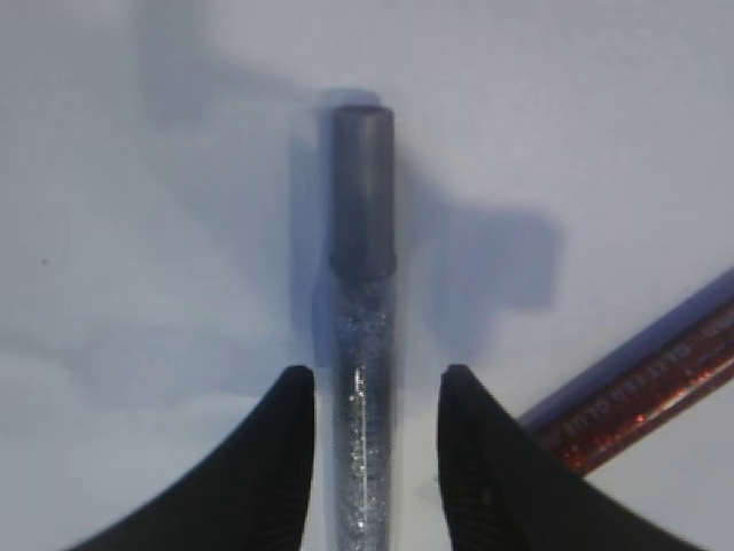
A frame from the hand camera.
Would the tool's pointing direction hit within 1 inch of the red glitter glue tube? nope
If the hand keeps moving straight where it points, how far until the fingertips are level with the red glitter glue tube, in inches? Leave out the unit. 0.3
